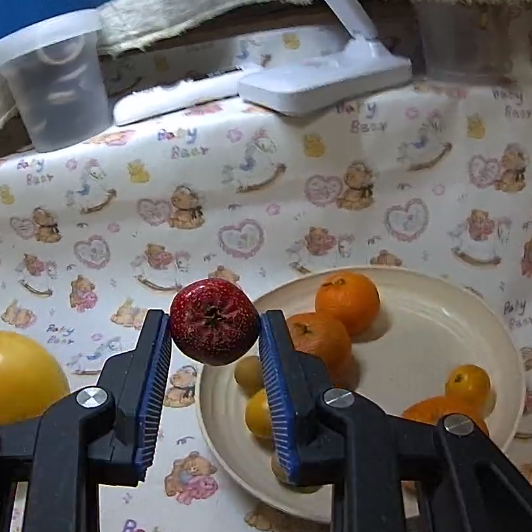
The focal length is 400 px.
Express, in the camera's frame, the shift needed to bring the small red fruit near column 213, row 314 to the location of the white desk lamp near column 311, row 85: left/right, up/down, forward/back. 6.5 centimetres to the right, then 11.7 centimetres up, then 13.7 centimetres forward.
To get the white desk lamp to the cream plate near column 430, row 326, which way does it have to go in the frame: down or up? Down.
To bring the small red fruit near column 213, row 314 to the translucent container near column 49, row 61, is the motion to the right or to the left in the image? Left.
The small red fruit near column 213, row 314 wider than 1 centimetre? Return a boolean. True
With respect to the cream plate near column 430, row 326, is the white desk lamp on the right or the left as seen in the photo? Left.
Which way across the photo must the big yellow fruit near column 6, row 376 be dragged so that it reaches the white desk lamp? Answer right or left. Right.
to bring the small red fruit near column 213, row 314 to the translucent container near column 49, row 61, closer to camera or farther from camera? Farther.
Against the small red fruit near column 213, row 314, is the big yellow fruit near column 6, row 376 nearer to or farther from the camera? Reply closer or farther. Farther.
